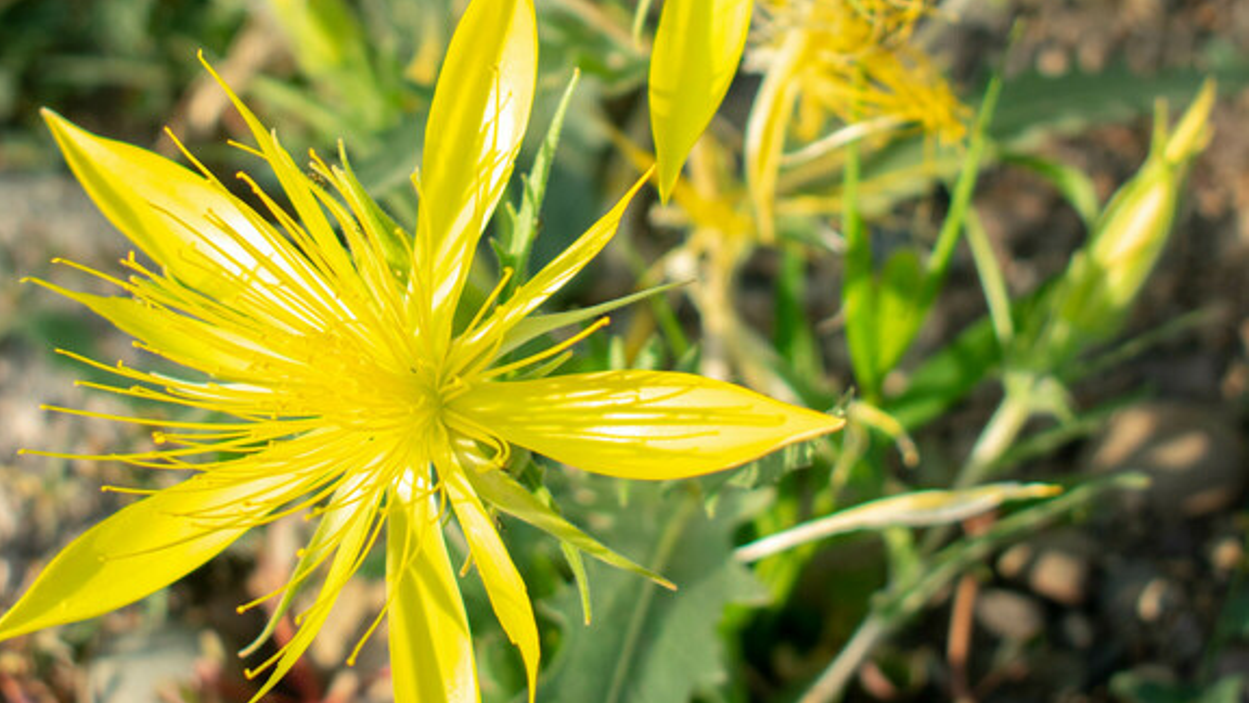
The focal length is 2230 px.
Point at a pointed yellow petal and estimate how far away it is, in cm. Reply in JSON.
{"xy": [434, 691], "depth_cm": 25.9}
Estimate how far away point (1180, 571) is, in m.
0.372
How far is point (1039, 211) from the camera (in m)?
0.422
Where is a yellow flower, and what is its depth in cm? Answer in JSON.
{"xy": [374, 393], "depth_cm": 26.9}
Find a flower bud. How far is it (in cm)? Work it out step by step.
Location: (1126, 239)
Endpoints: (1052, 363), (1213, 83)
Size in the image = √((1213 - 1052)² + (363 - 83)²) = 323 px
Physical size ≈ 4.4 cm
Depth = focal length × physical size / size in the image = 2230 × 4.4 / 323 = 30.4 cm
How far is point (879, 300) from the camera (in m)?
0.325
